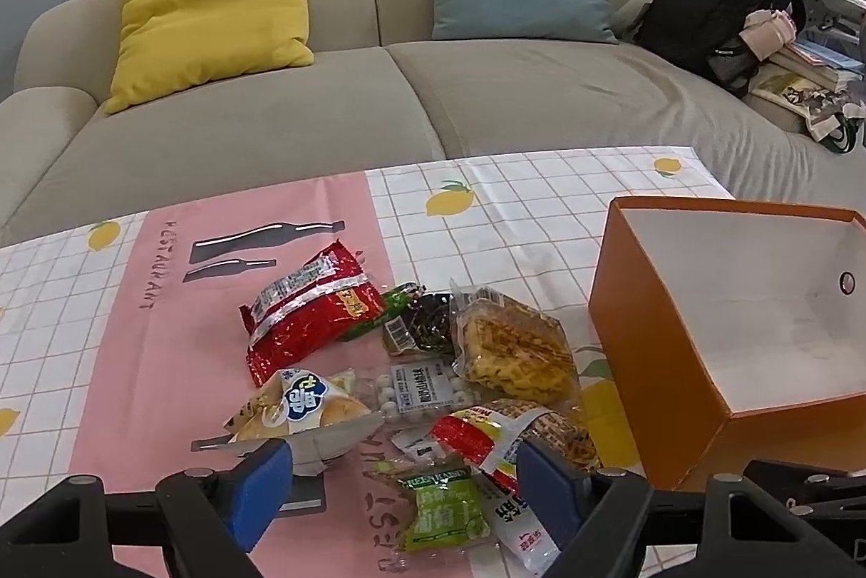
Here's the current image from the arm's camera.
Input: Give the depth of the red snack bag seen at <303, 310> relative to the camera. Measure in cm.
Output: The camera is separated from the red snack bag seen at <303, 310> by 41.8 centimeters.
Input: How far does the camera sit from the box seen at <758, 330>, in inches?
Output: Measured from the camera, the box seen at <758, 330> is 16.8 inches away.
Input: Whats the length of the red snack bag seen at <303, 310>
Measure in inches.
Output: The span of the red snack bag seen at <303, 310> along its longest direction is 4.4 inches.
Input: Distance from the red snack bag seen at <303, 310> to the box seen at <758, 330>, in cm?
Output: Between the box seen at <758, 330> and the red snack bag seen at <303, 310>, the distance is 41.9 centimeters.
